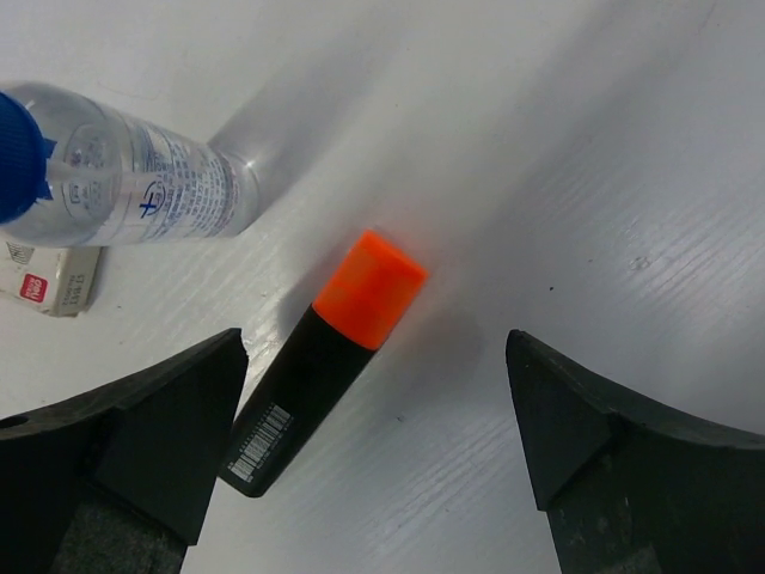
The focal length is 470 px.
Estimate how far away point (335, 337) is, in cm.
15.3
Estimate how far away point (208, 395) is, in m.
0.120
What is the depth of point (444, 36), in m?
0.156
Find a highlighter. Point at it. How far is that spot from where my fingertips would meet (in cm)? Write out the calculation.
Where the fingertips would meet: at (374, 343), depth ~ 14.9 cm
Highlighter: at (375, 284), depth ~ 15.0 cm
Forward = object depth - fingertip depth = 15.0 - 14.9 = 0.1 cm
Right of the fingertips ~ 0.0 cm
Down from the fingertips ~ -1.9 cm
Straight-line distance = sqrt(forward**2 + right**2 + down**2) = sqrt(0.1**2 + 0.0**2 + (-1.9)**2) = 1.9 cm
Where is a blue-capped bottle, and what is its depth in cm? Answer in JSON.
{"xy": [93, 176], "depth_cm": 8.8}
